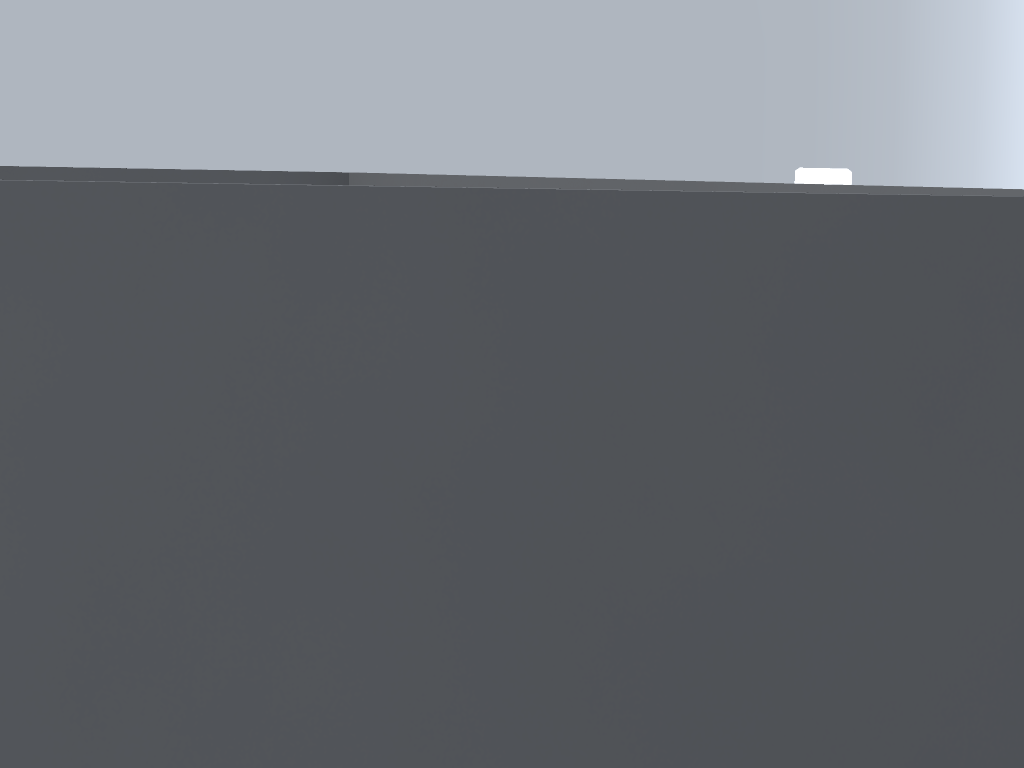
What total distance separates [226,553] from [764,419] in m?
0.094

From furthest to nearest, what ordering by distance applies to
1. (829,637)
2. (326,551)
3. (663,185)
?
(663,185) → (829,637) → (326,551)

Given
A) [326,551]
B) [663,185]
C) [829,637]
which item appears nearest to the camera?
[326,551]

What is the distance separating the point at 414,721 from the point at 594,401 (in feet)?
0.181

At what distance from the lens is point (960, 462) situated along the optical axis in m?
0.520

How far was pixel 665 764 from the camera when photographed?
49.3cm

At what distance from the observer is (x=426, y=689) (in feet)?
1.540

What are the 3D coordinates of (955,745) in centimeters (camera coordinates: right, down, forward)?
(7.2, 5.9, 52.3)

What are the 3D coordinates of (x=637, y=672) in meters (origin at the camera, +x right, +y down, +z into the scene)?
(0.019, 0.044, 0.489)

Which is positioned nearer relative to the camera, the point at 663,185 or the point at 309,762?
the point at 309,762

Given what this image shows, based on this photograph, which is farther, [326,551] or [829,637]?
[829,637]

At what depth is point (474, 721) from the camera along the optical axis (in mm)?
474

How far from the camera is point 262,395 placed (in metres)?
0.452

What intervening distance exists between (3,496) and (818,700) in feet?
0.471

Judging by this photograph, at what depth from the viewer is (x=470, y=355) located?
469mm

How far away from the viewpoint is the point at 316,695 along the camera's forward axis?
0.460 metres

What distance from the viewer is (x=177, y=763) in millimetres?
449

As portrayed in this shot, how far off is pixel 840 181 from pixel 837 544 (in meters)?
3.430

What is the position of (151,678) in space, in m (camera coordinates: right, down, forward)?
(-0.050, 0.041, 0.446)

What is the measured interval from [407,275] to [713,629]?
3.07 inches

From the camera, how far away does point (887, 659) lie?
51.5 cm

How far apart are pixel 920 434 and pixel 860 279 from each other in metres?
0.028

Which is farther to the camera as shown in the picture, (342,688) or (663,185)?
(663,185)
